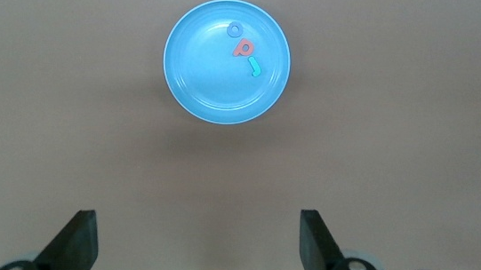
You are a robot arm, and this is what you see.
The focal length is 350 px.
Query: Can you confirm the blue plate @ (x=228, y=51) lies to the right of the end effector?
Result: Yes.
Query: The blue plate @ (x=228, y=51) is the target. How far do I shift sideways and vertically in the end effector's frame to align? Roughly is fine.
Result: Right by 2 centimetres, up by 8 centimetres.
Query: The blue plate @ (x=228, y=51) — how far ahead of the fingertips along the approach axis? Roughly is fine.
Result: 40 centimetres.
